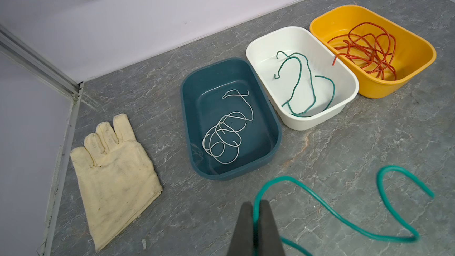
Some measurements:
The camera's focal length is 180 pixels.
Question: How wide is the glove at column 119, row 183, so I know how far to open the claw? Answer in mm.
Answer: 150 mm

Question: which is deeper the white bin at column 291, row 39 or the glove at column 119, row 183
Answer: The white bin

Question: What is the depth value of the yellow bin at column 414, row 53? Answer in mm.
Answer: 389 mm

